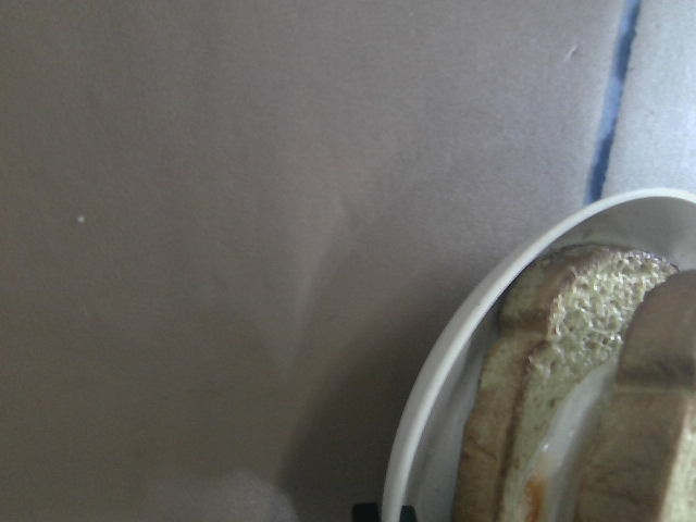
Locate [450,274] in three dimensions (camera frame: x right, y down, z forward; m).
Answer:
(0.033, 0.003, 0.166)

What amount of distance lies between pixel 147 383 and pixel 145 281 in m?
0.026

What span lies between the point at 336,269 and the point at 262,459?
5.8 centimetres

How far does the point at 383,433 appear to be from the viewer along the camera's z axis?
0.528 feet

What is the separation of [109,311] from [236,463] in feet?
0.179

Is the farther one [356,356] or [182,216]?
[356,356]

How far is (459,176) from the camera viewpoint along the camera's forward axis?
0.163 m

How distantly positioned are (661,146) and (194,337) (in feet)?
0.649

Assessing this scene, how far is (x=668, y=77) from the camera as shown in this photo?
205 millimetres

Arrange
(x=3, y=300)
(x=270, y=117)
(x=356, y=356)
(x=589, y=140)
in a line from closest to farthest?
(x=3, y=300), (x=270, y=117), (x=356, y=356), (x=589, y=140)

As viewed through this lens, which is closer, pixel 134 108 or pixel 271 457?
pixel 134 108

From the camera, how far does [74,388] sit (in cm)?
11.9

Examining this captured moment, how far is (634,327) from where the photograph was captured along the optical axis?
0.433 feet

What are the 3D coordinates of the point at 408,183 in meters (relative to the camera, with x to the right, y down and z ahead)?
(0.018, -0.025, 0.154)

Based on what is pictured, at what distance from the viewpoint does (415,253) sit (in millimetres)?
159

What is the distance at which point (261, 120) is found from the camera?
0.131 meters

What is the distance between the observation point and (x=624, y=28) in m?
0.189

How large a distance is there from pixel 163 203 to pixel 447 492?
0.402 feet

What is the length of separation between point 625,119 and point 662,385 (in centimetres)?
11.7

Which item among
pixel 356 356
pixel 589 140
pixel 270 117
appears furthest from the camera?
pixel 589 140

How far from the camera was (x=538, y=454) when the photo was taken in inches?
5.79

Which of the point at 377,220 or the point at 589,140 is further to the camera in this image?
the point at 589,140

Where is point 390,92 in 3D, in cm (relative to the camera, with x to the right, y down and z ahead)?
(1.2, -5.0, 14.8)
